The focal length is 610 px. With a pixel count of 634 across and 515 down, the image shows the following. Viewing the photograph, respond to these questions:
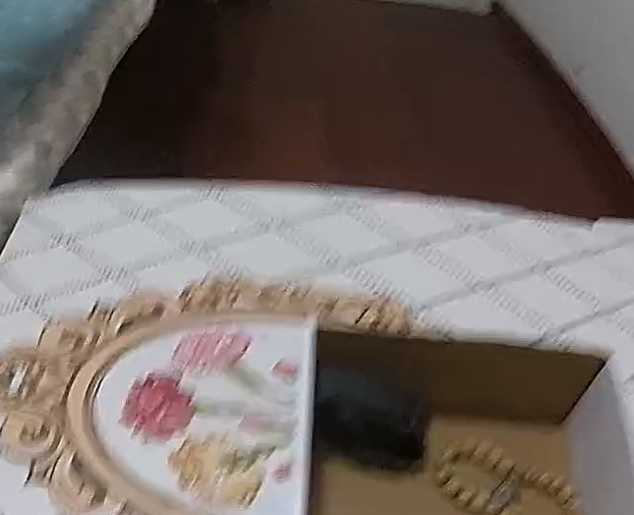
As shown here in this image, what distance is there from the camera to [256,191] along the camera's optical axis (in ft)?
1.642

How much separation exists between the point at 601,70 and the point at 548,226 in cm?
123.7

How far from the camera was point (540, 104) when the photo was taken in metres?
1.695

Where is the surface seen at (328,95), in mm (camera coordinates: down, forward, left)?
(-432, 1568, -40)

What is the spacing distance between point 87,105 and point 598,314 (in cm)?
59.0

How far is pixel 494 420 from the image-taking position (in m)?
0.354

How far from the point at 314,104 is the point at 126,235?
1146mm

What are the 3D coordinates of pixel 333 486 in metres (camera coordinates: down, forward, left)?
(0.124, 0.312, -0.011)

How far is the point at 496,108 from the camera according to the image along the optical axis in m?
1.628

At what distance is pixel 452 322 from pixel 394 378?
0.328 feet

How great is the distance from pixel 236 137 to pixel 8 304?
3.419ft

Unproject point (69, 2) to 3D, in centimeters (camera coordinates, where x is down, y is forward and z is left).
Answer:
(-30.9, 61.0, 26.3)

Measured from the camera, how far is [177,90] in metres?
1.540

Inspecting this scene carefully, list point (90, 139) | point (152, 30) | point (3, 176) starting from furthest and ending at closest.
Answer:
point (152, 30)
point (90, 139)
point (3, 176)

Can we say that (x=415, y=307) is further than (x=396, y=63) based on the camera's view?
No

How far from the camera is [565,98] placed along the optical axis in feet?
5.556

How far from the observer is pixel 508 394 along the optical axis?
339 mm

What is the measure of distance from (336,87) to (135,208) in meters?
1.227

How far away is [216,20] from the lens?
1.945 metres

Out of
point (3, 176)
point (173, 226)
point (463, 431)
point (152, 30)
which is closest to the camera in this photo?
point (463, 431)

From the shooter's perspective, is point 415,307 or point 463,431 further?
point 415,307

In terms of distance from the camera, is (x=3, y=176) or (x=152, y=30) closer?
(x=3, y=176)

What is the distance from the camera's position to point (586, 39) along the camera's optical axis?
5.054 feet
